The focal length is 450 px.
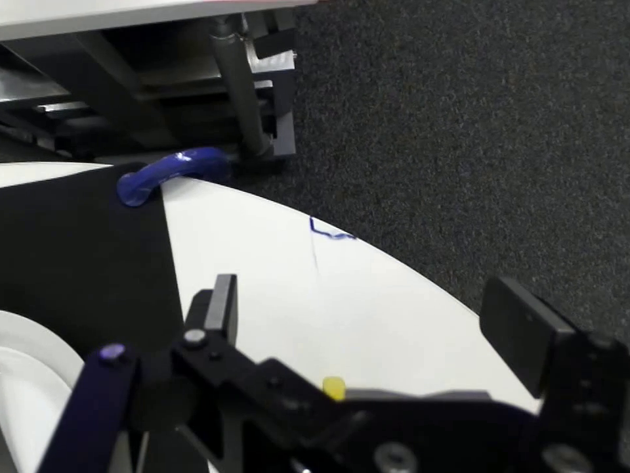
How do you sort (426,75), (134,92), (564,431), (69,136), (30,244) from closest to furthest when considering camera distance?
(564,431)
(30,244)
(134,92)
(69,136)
(426,75)

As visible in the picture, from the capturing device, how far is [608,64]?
1.188 metres

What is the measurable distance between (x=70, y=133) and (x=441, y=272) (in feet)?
3.114

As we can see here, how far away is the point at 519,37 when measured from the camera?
1176mm

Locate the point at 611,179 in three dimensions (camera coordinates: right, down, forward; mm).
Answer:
(722, -141, 1181)

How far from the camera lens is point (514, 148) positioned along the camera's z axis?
116.6cm

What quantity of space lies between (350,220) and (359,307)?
75.6 cm

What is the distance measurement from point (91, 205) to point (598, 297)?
120.0cm

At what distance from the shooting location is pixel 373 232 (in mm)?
1138

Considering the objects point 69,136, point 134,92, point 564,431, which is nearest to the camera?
point 564,431

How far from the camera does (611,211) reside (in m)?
1.178

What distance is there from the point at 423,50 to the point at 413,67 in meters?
0.052

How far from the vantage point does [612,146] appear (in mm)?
1183

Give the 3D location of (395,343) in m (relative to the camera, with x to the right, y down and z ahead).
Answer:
(0.067, 0.091, 0.388)

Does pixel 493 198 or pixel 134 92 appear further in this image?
pixel 493 198

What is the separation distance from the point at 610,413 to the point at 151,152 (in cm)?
104.5

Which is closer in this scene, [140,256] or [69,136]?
[140,256]

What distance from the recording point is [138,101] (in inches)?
29.23

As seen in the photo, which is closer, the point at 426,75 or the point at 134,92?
the point at 134,92

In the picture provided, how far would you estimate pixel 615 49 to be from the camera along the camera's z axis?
3.906ft

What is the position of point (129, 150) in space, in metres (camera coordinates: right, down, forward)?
(-0.431, -0.199, 1.006)

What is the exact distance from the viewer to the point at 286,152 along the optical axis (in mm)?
1032

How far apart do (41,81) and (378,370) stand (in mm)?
780
